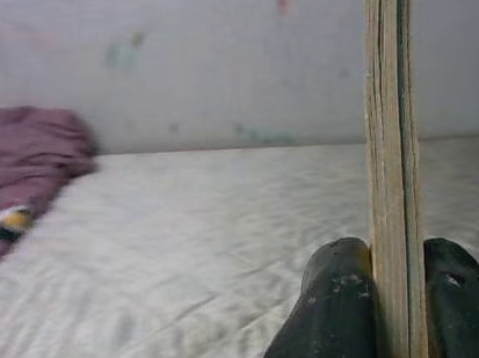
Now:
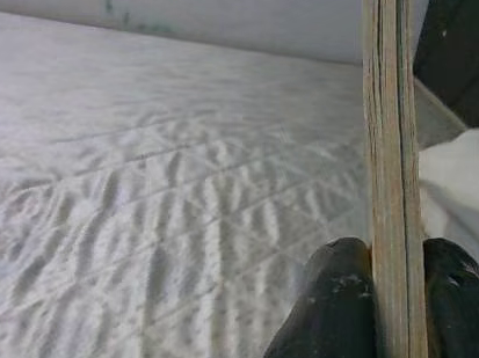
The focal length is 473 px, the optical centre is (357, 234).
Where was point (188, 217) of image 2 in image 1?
hidden
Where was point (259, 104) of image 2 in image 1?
hidden
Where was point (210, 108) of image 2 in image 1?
[351, 215]
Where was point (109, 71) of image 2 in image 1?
[258, 192]
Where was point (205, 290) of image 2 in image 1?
out of view
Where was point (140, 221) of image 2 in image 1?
hidden
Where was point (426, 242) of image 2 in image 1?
on the gripper
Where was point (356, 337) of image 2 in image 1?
on the gripper
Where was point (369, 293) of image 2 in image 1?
on the gripper
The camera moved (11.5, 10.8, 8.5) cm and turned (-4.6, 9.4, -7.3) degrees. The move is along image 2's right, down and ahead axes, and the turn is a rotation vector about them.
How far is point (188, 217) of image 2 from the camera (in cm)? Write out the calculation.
Match in image 1: hidden, so can't triangulate
Depth ≈ 59.4 cm
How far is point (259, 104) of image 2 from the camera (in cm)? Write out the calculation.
Match in image 1: hidden, so can't triangulate
Depth ≈ 95.8 cm
